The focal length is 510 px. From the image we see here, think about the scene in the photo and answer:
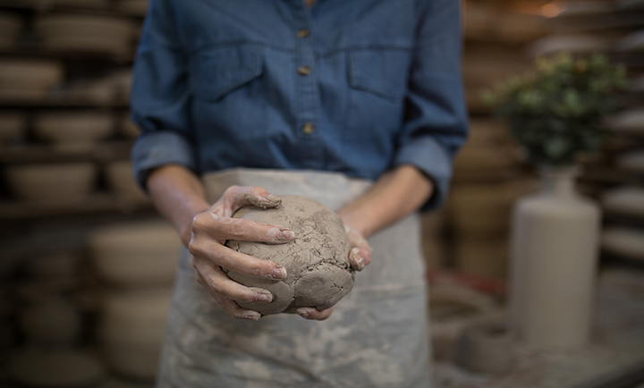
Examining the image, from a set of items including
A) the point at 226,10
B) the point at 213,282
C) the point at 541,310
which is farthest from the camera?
the point at 541,310

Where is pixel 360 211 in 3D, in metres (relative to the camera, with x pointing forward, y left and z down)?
(0.92, -0.07, 0.03)

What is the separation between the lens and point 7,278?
2.48 metres

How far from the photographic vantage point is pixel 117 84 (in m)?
2.40

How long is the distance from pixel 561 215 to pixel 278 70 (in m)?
1.19

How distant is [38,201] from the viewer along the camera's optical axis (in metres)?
2.33

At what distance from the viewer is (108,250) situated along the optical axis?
2027 millimetres

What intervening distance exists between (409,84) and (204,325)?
2.12 feet

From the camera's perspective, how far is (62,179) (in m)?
2.33

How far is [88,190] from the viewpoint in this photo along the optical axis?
8.24ft

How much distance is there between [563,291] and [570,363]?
236 millimetres

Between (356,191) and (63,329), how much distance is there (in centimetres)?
184

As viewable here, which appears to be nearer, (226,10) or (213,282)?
(213,282)

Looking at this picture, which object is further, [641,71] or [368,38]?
[641,71]

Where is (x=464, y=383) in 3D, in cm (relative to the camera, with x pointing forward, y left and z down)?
(152, -43, 57)

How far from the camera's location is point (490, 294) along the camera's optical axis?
2248 mm

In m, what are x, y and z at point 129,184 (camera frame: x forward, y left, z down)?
(2.47, 0.94, -0.05)

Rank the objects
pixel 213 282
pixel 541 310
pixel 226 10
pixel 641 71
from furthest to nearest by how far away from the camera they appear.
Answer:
pixel 641 71, pixel 541 310, pixel 226 10, pixel 213 282

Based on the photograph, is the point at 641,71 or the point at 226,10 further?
the point at 641,71

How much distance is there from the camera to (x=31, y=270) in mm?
2359

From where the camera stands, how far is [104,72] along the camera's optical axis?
2.75 metres

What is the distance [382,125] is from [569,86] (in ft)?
3.62

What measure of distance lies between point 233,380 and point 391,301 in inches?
13.2
